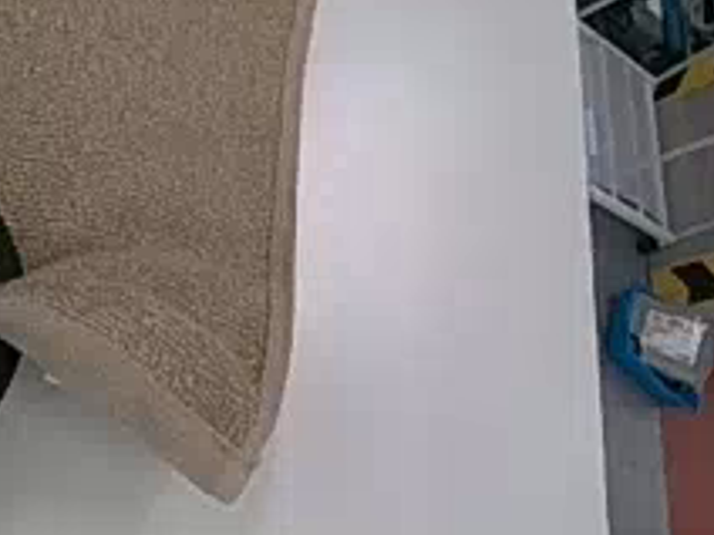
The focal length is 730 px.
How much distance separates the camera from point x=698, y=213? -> It's roughly 2076 mm from the lens.
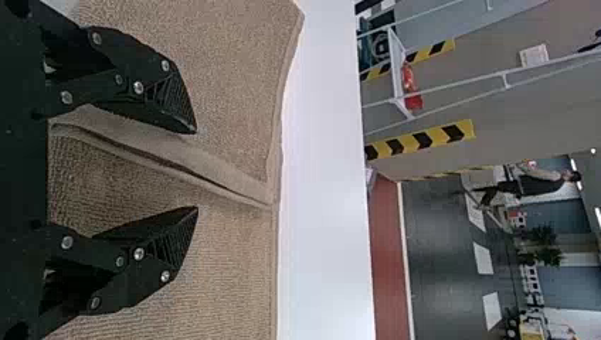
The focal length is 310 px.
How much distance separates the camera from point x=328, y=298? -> It's roughly 333 mm from the lens.
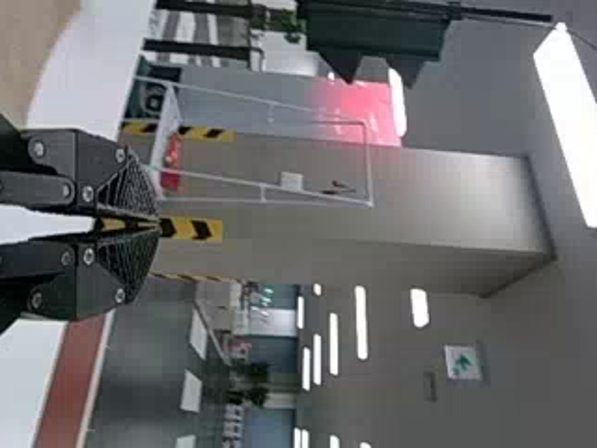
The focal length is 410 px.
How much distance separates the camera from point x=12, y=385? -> It's roughly 384 mm from the lens.
